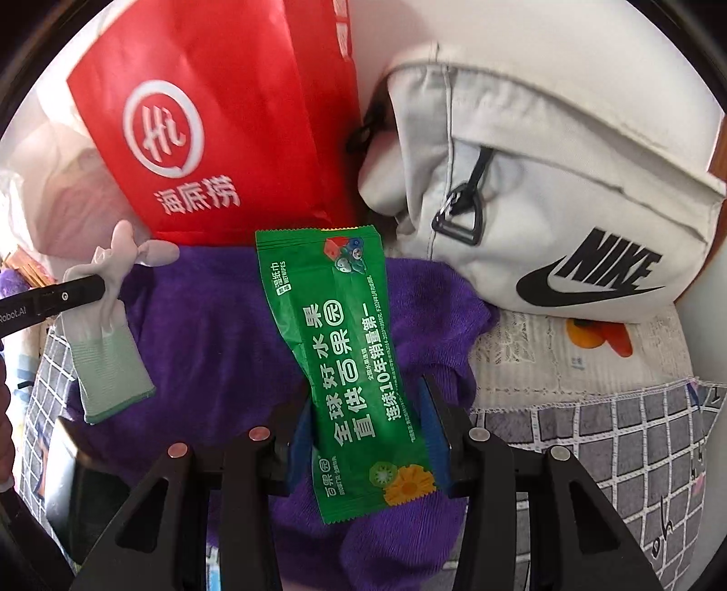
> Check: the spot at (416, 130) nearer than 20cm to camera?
Yes.
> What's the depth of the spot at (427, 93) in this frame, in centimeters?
Roughly 12.0cm.
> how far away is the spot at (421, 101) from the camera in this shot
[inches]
It's roughly 4.9in from the lens.
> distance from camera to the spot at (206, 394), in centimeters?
It's 18.0cm away.
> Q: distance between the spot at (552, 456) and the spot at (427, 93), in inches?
Around 6.9in.
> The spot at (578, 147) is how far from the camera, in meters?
Approximately 0.103m.
